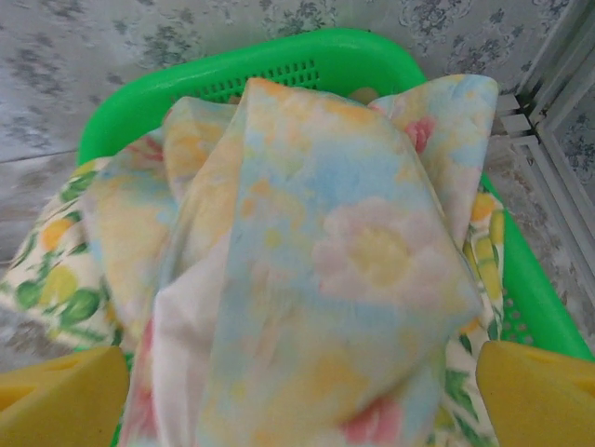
Q: how far sideways is the pale pastel-patterned skirt at (353, 252) from the tool tip
Measure in cm. Answer in a sentence.
A: The off-center distance of the pale pastel-patterned skirt at (353, 252) from the gripper centerline is 2.0 centimeters to the right.
Q: lateral delta fingertips to the green basket at (307, 60)
Measure in cm. Answer in a sentence.
A: Measured sideways from the fingers, the position of the green basket at (307, 60) is 0.7 centimeters to the right.
Q: Looking at the image, does the white-yellow floral skirt at (56, 270) sit to the right of the end effector? Return a boolean.
A: False
